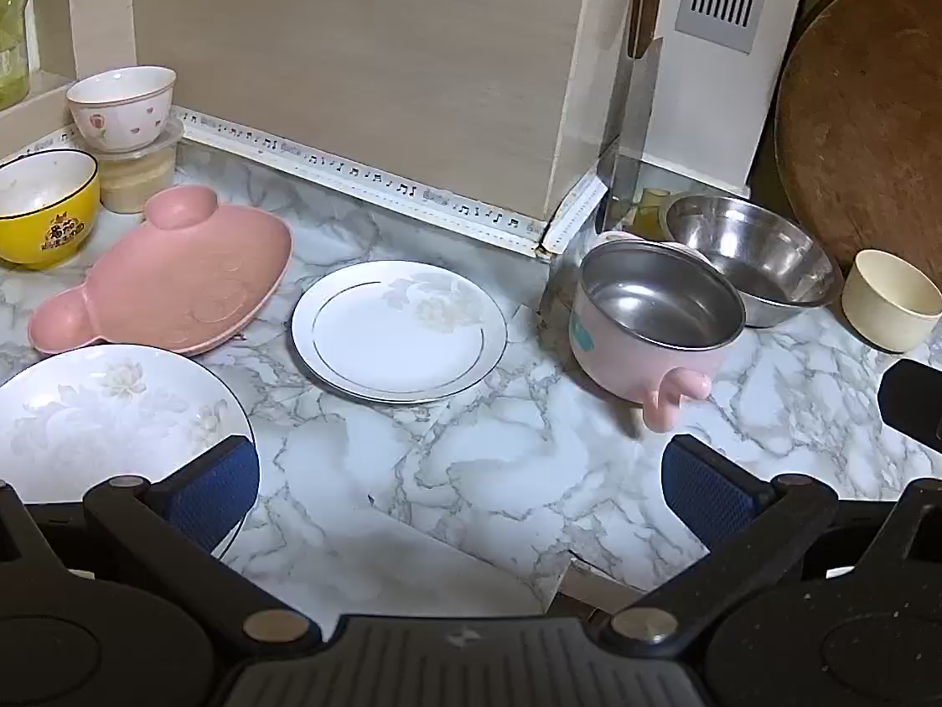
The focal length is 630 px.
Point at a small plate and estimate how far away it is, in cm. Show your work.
Position in the image: (398, 332)
Endpoints: (287, 333), (507, 333)
Size in the image = 507 − 287 = 220 px
Physical size ≈ 16.2 cm
Distance from the camera = focal length × physical size / size in the image = 630 × 16.2 / 220 = 46.4 cm
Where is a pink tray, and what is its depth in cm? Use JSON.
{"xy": [171, 282], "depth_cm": 48.4}
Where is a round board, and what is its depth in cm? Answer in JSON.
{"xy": [933, 121], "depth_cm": 47.7}
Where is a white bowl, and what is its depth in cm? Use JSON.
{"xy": [121, 105], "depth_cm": 48.3}
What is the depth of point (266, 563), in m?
0.31
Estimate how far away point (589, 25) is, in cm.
39.9
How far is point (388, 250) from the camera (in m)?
0.55
